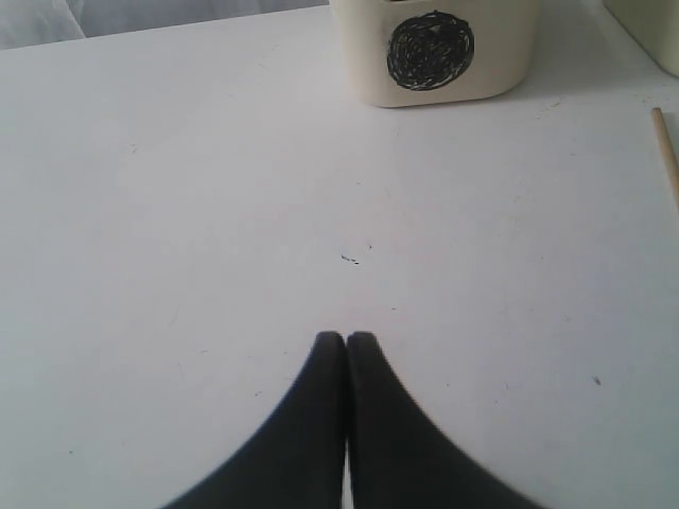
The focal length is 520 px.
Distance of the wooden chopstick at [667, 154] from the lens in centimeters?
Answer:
The distance from the camera to the wooden chopstick at [667, 154] is 34.7 cm.
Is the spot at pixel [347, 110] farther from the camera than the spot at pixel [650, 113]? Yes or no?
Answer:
yes
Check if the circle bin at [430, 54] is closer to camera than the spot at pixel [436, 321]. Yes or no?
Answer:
no
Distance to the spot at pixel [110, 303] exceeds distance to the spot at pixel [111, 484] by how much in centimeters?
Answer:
The spot at pixel [110, 303] is farther from the camera than the spot at pixel [111, 484] by 8.8 cm.
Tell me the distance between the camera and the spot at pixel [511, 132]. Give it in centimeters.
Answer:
The distance between the lens and the spot at pixel [511, 132] is 39.7 cm.
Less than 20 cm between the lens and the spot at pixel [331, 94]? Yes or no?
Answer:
no
